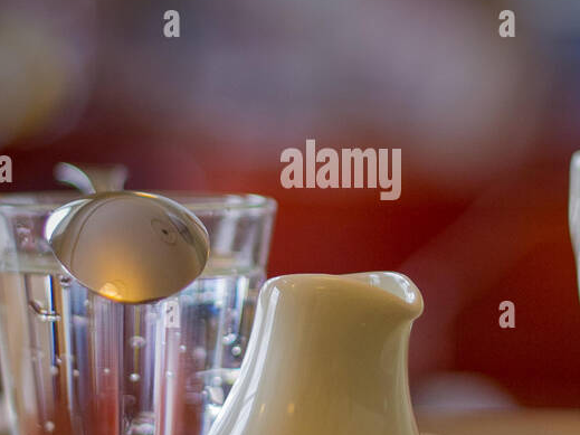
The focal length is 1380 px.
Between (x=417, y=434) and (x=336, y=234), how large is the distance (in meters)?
1.38

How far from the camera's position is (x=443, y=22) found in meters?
2.32

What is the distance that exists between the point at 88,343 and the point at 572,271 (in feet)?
2.90

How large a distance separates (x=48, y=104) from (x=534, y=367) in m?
1.67

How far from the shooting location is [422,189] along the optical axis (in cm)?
187

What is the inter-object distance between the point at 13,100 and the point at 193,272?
8.47 feet

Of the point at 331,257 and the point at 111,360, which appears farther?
the point at 331,257

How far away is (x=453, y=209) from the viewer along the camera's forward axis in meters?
1.79

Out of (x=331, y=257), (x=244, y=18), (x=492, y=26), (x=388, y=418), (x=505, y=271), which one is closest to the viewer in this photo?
(x=388, y=418)

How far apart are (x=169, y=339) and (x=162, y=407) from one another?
0.02 meters

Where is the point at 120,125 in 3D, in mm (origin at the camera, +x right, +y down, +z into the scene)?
(-347, -187, 2826)

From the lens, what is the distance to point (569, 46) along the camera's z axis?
273 centimetres

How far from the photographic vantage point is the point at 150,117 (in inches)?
111

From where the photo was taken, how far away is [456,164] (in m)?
2.44

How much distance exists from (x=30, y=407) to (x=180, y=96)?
240cm

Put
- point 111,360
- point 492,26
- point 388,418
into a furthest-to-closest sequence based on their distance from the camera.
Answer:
point 492,26 → point 111,360 → point 388,418

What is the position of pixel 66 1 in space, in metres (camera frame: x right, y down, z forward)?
(-0.48, -0.47, 3.01)

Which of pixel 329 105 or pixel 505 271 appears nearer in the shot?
pixel 505 271

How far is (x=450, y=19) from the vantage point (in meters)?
2.31

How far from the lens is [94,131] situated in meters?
2.77

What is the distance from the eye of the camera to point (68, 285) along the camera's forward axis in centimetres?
41

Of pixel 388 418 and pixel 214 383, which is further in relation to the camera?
pixel 214 383

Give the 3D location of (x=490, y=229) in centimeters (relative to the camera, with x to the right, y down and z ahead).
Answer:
(25, 2, 168)
